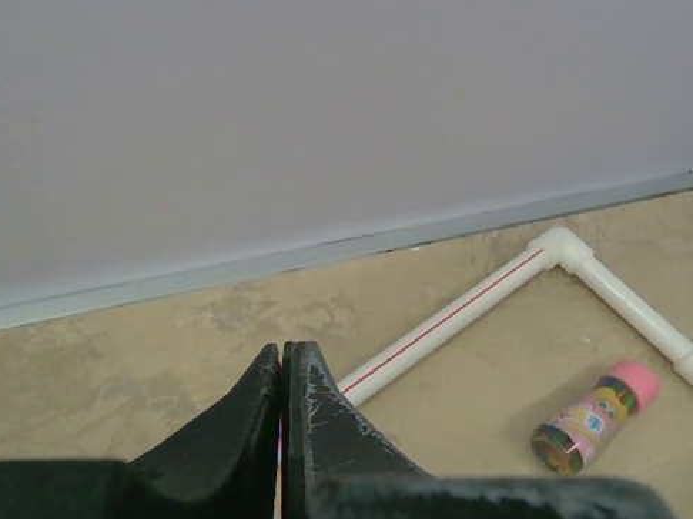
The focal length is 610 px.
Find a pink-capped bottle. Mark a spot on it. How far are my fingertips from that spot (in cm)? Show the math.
Where the fingertips would meet: at (293, 358), depth ~ 14.8 cm
Pink-capped bottle: at (571, 439), depth ~ 47.2 cm
Forward = object depth - fingertip depth = 47.2 - 14.8 = 32.4 cm
Right of the fingertips ~ 19.8 cm
Down from the fingertips ~ 11.9 cm
Total distance = sqrt(forward**2 + right**2 + down**2) = sqrt(32.4**2 + 19.8**2 + 11.9**2) = 39.8 cm
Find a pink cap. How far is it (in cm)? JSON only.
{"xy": [629, 370], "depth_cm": 52.4}
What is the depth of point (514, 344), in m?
0.57
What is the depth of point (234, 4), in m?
0.39
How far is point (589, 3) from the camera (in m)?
0.49
